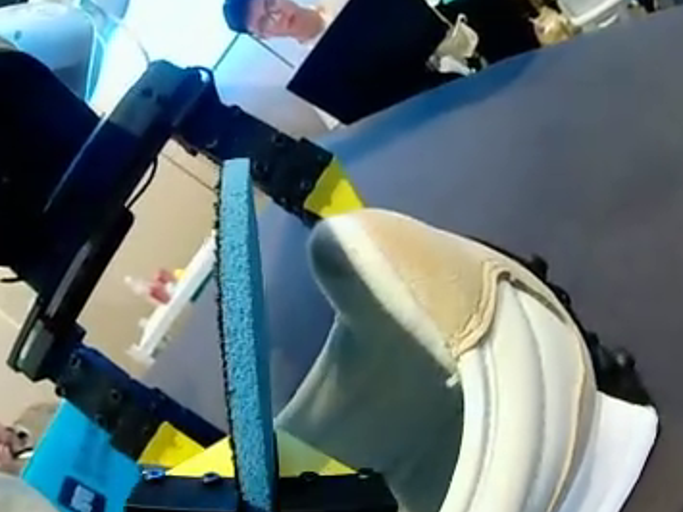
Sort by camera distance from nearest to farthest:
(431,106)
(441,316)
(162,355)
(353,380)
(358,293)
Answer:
(441,316)
(358,293)
(353,380)
(431,106)
(162,355)

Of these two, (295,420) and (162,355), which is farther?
(162,355)

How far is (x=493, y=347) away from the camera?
0.078 m

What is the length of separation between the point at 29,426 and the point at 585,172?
197.3 centimetres

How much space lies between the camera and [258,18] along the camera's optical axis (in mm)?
1097

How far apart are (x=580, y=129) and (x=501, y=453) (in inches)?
9.21

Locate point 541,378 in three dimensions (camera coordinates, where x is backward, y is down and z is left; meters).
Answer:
(-0.079, 0.025, -0.045)

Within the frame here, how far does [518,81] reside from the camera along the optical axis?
327 millimetres

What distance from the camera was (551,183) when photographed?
8.86 inches

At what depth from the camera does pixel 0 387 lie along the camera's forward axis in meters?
1.663

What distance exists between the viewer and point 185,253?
2110 mm

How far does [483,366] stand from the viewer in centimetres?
7.5

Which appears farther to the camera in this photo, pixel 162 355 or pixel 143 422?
pixel 162 355

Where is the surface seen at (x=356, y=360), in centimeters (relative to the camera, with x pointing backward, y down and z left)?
(-12.3, 3.2, -0.5)

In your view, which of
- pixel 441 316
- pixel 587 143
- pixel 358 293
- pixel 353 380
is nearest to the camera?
pixel 441 316

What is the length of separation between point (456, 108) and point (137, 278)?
2.063 m

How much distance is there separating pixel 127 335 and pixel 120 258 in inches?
17.82

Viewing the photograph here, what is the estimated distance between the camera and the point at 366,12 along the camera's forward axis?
0.717m

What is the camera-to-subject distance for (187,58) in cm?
160.9

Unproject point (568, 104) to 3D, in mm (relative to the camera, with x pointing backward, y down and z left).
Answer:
(-248, -108, -169)

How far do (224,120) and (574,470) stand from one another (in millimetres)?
154

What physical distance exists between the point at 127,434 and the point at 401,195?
1.059ft
